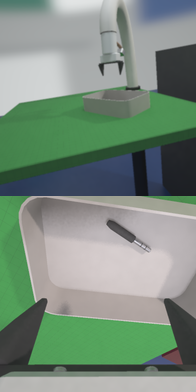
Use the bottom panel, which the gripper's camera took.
Depth estimate for the plug, please. Answer: 202 millimetres
Looking at this frame, should the TCP go left to align with the plug? (yes/no) Answer: No
